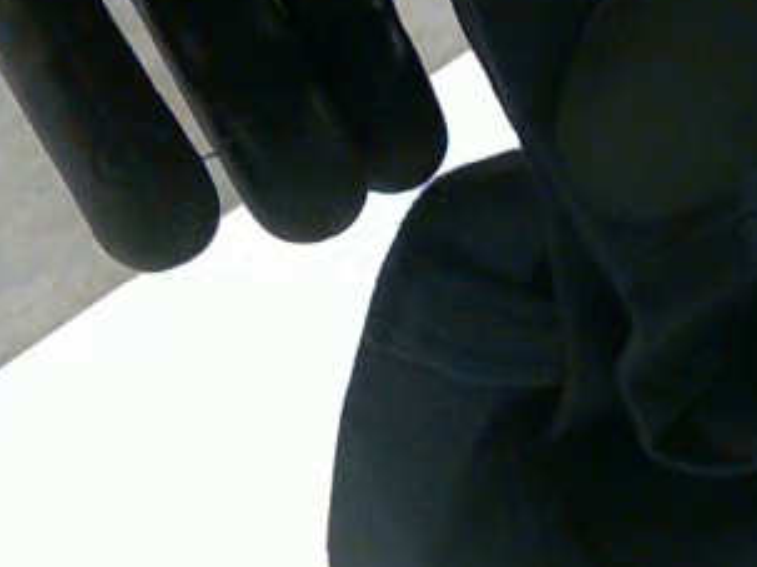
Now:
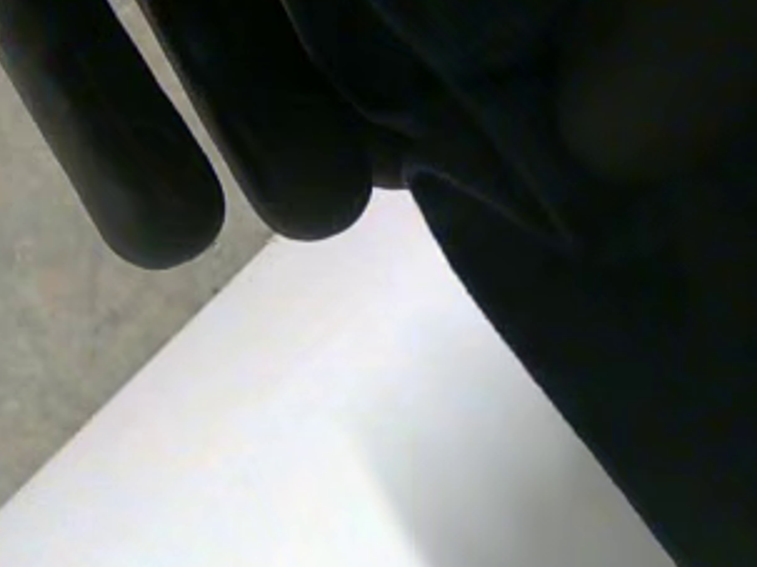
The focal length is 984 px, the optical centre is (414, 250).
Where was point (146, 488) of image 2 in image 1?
out of view
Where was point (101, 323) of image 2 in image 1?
out of view
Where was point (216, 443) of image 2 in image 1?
out of view
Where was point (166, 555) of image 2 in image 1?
out of view
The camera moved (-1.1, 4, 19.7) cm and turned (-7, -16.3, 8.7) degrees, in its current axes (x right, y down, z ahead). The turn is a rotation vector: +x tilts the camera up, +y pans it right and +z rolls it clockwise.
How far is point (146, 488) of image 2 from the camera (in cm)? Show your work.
Match in image 1: out of view, so can't triangulate
Depth ≈ 38.8 cm
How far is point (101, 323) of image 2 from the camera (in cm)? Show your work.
Match in image 1: out of view, so can't triangulate
Depth ≈ 51.9 cm
